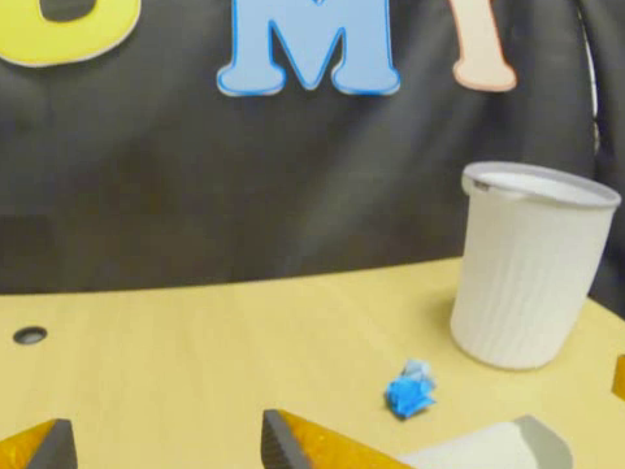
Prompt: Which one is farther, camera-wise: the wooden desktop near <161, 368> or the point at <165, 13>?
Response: The point at <165, 13>, it's more distant.

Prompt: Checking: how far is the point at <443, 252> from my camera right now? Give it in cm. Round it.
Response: About 102 centimeters.

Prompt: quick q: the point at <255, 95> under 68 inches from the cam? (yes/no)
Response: yes

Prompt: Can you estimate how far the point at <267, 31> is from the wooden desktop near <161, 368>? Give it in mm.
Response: Close to 663 millimeters.

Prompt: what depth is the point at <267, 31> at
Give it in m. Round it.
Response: I'd estimate 0.67 meters.

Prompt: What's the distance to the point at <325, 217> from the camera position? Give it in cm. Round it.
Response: Close to 85 centimeters.

